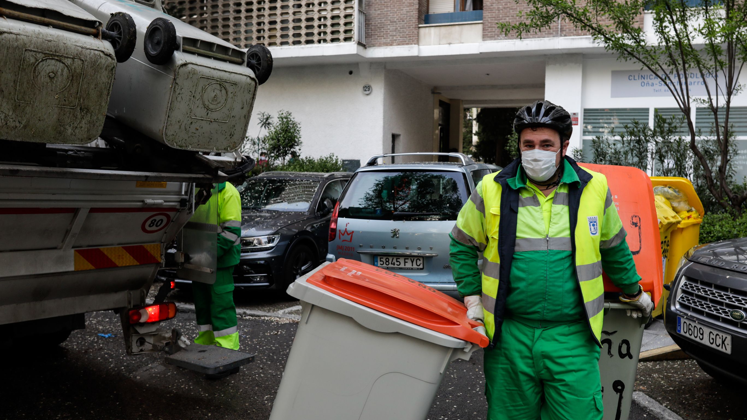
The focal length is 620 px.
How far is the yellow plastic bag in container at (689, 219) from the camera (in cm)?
601.2
